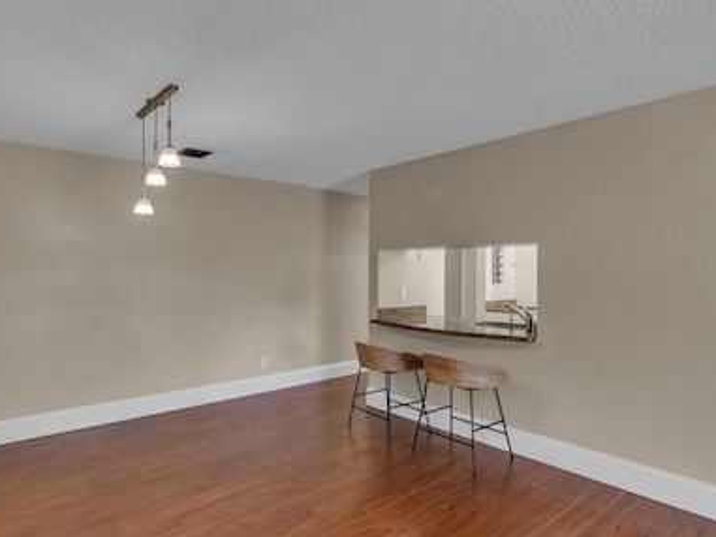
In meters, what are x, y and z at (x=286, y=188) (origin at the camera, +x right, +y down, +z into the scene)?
(-0.96, -1.00, 5.58)

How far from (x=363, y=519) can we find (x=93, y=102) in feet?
10.3

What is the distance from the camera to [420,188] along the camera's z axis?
4567 mm

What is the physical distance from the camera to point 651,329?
3.35m

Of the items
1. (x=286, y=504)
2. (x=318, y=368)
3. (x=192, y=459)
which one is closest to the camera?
(x=286, y=504)

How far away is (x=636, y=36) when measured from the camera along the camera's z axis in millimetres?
2456

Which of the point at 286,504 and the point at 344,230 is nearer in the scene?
the point at 286,504

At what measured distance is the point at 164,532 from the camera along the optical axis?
2.34 metres

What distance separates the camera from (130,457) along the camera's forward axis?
3.23 meters

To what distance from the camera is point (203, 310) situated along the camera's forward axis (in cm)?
469

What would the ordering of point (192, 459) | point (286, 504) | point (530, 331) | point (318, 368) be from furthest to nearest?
point (318, 368) → point (530, 331) → point (192, 459) → point (286, 504)

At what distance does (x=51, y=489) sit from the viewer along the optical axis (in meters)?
2.65

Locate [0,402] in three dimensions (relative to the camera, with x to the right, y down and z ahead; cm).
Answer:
(-301, 113, 323)

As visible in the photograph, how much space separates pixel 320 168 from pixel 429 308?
2.77 meters

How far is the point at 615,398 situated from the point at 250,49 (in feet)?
10.8

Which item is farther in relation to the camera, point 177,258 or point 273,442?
point 177,258

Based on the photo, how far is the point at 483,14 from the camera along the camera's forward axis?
2131 millimetres

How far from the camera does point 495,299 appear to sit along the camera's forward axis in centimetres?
585

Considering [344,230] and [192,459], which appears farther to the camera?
[344,230]

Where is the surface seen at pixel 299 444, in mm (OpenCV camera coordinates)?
(-535, 1506, 3749)

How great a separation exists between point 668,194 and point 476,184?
1.31 meters

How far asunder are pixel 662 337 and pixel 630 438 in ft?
2.37

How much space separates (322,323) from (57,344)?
3280 mm
